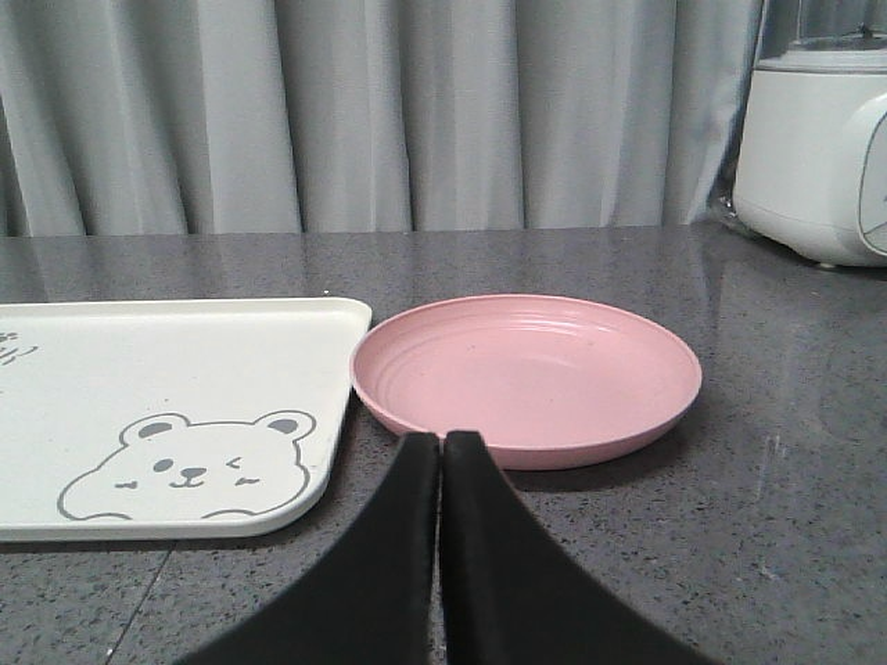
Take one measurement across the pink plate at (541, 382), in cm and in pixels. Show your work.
Actual span ≈ 18.4 cm
Opposite edges: (354, 382), (700, 382)
Span in pixels = 700 − 354 = 346 px
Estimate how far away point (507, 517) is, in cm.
8.8
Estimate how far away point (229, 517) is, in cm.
30.4
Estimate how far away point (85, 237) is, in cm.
79.3
